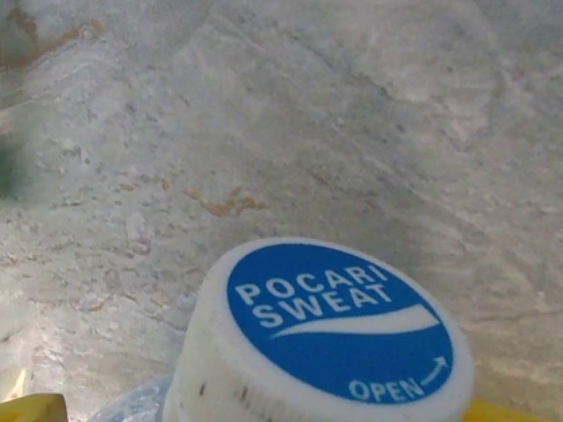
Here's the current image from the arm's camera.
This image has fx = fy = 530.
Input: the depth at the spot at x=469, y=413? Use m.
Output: 0.082 meters.
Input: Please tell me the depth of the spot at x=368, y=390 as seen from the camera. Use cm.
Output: 5.5 centimeters.
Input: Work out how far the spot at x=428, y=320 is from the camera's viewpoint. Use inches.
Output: 2.6 inches.
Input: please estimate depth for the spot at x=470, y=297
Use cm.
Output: 8.3 centimeters.
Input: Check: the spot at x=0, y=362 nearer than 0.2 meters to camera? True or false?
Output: True.
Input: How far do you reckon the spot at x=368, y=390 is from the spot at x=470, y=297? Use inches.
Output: 1.4 inches.
